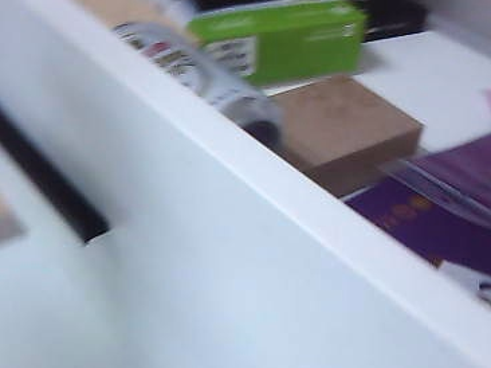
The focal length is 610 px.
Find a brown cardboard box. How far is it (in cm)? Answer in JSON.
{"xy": [342, 130], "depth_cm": 39.9}
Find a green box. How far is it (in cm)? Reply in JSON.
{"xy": [277, 40], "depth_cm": 46.7}
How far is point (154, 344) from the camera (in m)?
0.346
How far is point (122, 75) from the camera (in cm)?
24.1
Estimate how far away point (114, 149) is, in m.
0.274
